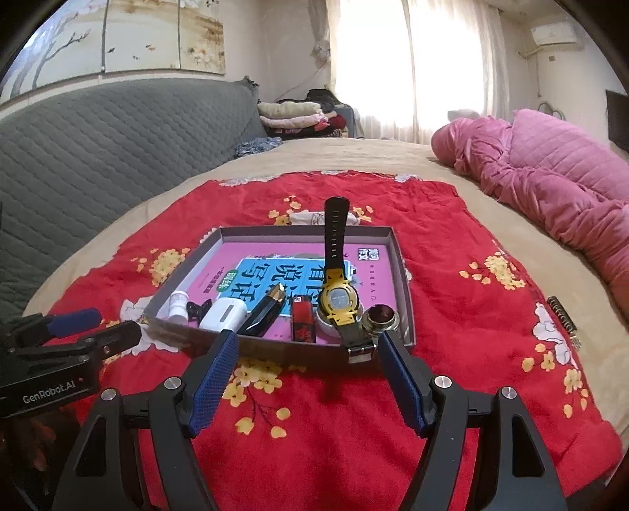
- how far is the point at (365, 100) from the point at (241, 96) in real life
(in centimeters) Format: JSON
- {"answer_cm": 155}
- Verify: the point at (506, 354) has smaller depth from the camera than the point at (228, 75). Format: JSON
- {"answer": true}
- In this picture, how far from the camera is the point at (145, 292), in centimeters? Format: JSON
- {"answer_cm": 33}
- Find the depth of the point at (354, 107). (in centimeters) Format: JSON
- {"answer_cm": 232}
- How far is the point at (145, 292) to the point at (354, 107), in centimeters? Format: JSON
- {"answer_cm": 286}
